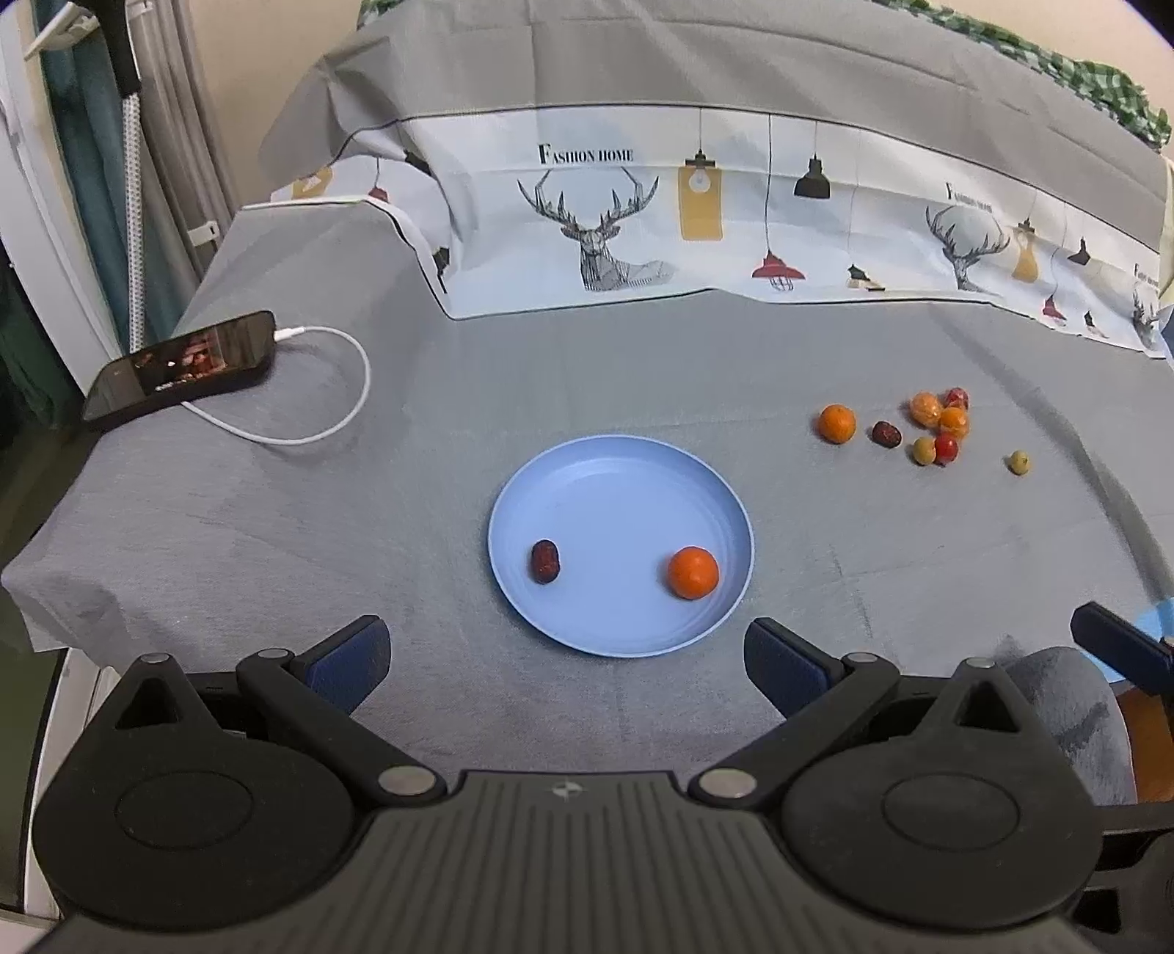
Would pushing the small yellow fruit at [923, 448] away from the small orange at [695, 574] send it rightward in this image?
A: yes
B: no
A
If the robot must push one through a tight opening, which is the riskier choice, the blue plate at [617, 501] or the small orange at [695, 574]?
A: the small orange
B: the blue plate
B
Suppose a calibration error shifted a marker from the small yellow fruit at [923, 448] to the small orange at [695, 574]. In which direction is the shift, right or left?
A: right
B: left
B
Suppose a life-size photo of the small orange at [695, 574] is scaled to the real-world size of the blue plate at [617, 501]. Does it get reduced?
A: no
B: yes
A
